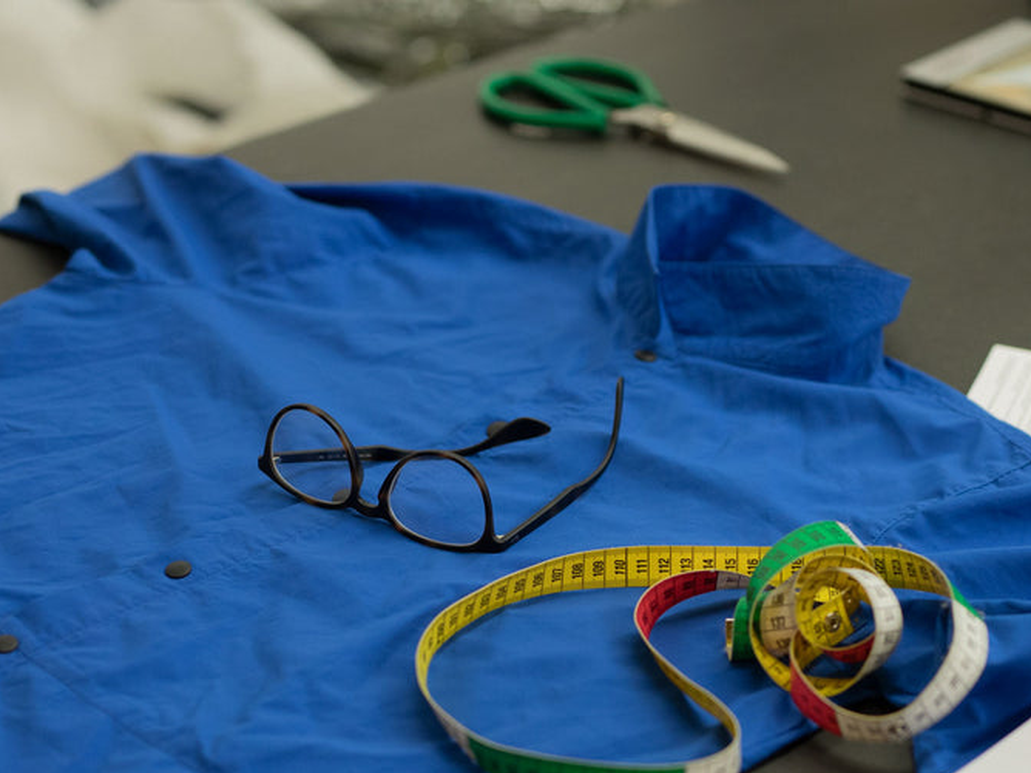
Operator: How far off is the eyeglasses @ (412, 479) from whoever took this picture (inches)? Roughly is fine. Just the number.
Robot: 37
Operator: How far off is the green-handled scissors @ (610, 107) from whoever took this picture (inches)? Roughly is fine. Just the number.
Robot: 51
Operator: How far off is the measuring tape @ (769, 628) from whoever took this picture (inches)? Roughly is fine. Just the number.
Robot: 33
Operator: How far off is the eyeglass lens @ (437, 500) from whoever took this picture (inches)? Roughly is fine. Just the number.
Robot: 36
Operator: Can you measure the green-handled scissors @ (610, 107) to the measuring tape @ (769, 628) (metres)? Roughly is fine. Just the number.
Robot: 0.57
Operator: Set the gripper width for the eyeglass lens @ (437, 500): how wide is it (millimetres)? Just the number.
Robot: 46
